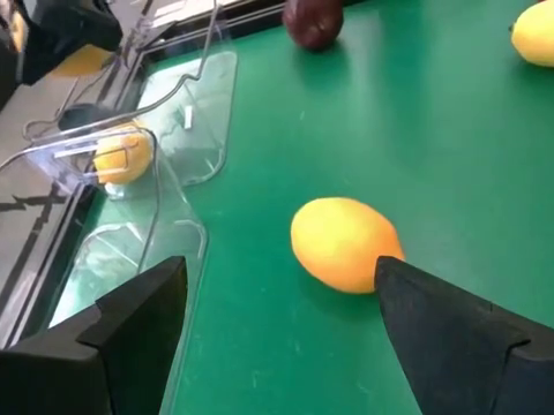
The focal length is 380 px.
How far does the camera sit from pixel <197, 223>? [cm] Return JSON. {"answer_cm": 34.3}
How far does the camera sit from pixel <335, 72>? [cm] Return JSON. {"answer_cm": 40.9}
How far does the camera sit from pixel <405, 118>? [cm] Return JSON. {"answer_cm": 34.0}
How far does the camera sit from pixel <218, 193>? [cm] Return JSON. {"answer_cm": 35.8}
